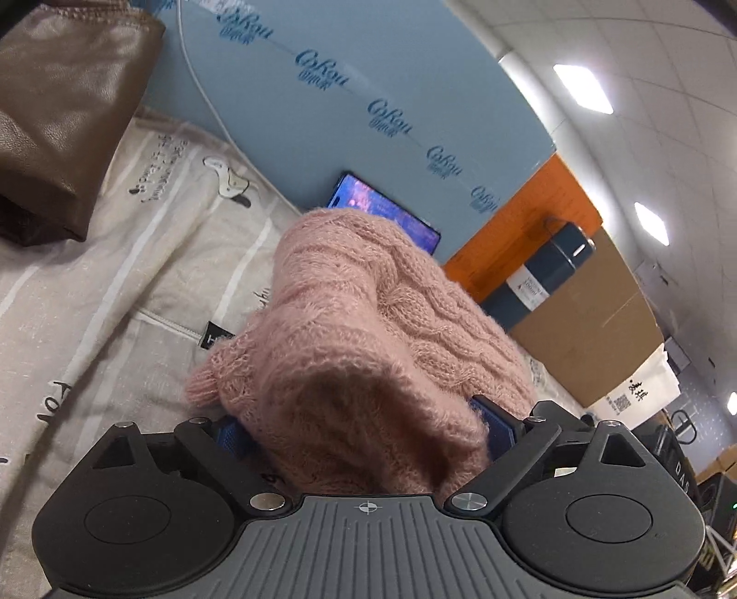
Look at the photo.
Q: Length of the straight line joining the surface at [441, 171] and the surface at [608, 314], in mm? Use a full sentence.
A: The Euclidean distance from the surface at [441, 171] to the surface at [608, 314] measures 497 millimetres.
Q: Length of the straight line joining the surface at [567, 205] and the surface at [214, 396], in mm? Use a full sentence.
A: The Euclidean distance from the surface at [567, 205] to the surface at [214, 396] measures 564 millimetres.
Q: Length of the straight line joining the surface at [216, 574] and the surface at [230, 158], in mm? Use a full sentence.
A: The Euclidean distance from the surface at [216, 574] to the surface at [230, 158] measures 304 millimetres.
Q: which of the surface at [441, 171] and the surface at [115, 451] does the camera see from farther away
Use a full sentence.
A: Looking at the surface at [441, 171] and the surface at [115, 451], the one further back is the surface at [441, 171].
